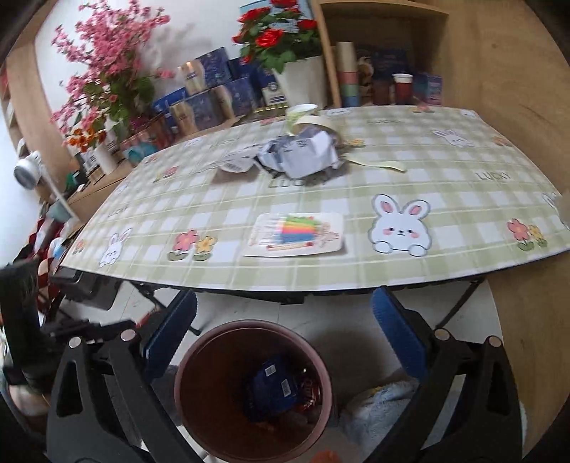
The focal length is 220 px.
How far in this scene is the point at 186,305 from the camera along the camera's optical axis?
9.4 cm

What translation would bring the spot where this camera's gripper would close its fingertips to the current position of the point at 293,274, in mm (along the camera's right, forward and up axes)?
(6, 83, -9)

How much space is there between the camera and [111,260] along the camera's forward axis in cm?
30.2

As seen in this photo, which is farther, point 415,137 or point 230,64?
point 230,64

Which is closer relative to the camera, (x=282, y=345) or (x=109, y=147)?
(x=282, y=345)

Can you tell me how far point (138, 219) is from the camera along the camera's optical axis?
0.375 meters

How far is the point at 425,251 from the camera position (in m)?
0.190

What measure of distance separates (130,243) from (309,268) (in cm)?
32.2

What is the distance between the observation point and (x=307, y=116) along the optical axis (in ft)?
1.021

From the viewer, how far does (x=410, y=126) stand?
394mm

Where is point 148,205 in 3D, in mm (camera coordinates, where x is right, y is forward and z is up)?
(-293, 403, 49)

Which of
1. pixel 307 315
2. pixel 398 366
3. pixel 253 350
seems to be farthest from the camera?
pixel 307 315

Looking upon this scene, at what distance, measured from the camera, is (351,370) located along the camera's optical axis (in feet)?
1.683

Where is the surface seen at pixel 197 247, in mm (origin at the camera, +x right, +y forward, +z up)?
(-115, 272, -25)

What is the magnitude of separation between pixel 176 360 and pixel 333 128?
854 mm

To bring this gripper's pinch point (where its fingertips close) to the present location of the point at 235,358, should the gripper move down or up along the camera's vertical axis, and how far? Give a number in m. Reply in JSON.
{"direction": "down", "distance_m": 0.236}

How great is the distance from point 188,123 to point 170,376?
0.947m

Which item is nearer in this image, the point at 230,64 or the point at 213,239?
the point at 213,239

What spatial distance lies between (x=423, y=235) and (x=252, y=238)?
0.196 m

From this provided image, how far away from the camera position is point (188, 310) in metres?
0.096

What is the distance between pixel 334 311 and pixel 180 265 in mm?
545

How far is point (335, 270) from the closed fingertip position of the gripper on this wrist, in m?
0.087

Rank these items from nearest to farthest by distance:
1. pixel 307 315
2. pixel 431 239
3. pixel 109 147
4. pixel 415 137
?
pixel 431 239 → pixel 415 137 → pixel 307 315 → pixel 109 147

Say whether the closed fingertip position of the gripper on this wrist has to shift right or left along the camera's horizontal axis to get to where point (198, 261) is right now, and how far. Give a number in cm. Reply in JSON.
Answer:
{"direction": "left", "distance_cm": 10.8}

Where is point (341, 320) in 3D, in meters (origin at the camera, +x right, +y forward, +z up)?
(0.177, 0.632, -0.289)

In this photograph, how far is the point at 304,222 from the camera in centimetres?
24.9

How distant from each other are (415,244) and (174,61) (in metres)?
1.247
